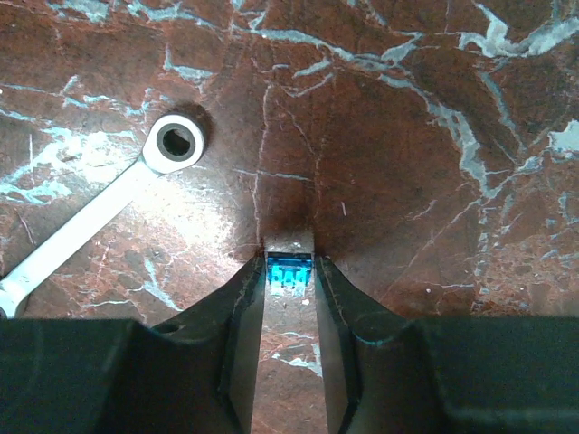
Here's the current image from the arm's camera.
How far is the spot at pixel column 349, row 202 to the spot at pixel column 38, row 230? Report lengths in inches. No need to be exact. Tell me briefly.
5 inches
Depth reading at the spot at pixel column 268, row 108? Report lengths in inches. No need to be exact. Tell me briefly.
Estimated at 5 inches.
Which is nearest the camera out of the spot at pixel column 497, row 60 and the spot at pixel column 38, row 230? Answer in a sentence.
The spot at pixel column 497, row 60 is in front.
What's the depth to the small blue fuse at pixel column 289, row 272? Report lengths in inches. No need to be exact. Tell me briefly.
6 inches.
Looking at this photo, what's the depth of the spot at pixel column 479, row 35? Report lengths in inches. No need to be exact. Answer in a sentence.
I'd estimate 4 inches.
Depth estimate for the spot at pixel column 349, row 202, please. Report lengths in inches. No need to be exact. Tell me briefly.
5 inches from the camera.
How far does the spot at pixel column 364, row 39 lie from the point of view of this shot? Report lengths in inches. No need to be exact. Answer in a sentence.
The camera is 4 inches from the spot at pixel column 364, row 39.
